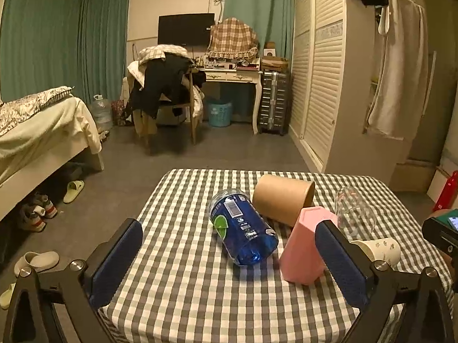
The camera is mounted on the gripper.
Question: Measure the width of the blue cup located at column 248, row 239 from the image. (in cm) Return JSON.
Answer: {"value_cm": 6.1}

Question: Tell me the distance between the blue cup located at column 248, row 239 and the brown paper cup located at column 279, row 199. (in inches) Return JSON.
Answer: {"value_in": 3.9}

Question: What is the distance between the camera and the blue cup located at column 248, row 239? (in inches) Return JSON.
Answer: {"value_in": 9.6}

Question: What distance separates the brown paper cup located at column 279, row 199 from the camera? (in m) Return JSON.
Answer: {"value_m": 0.319}

